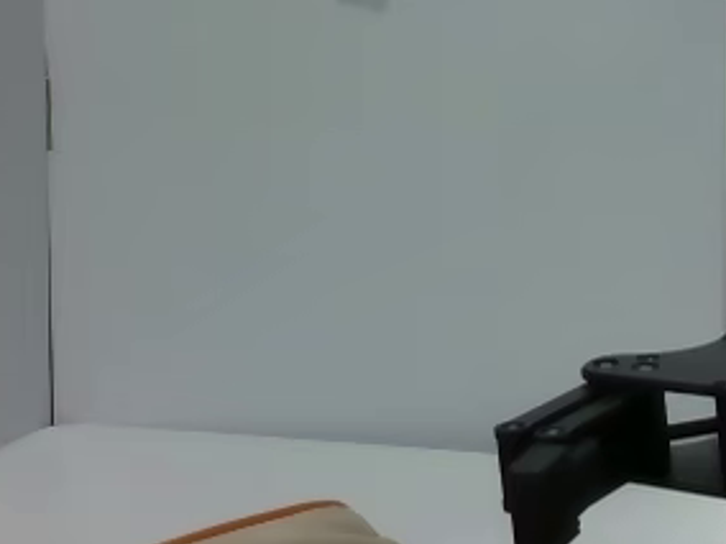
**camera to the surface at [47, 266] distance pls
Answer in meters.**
0.963 m

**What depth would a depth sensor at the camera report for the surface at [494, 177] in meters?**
0.892 m

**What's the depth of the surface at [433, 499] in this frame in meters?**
0.817 m

